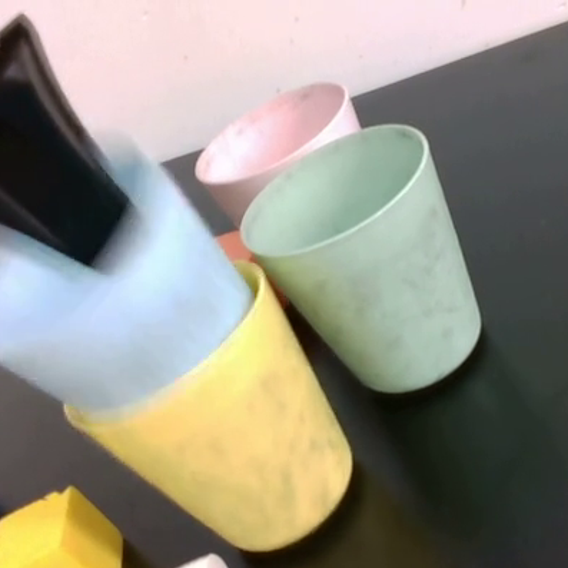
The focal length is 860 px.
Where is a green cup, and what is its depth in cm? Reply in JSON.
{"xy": [378, 282], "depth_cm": 31.0}
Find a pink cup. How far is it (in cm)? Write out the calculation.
Location: (261, 143)
Edges: (212, 192), (344, 87)
Size in pixels = √((344 − 212)² + (192 − 87)²) = 169 px
Real size ≈ 7.5 cm
Depth = focal length × real size ÷ size in pixels = 860 × 7.5 ÷ 169 = 38.2 cm
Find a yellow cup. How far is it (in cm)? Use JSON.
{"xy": [242, 439], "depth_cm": 27.5}
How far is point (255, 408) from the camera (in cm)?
27.3
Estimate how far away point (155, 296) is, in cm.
23.4
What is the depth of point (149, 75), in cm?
64.9
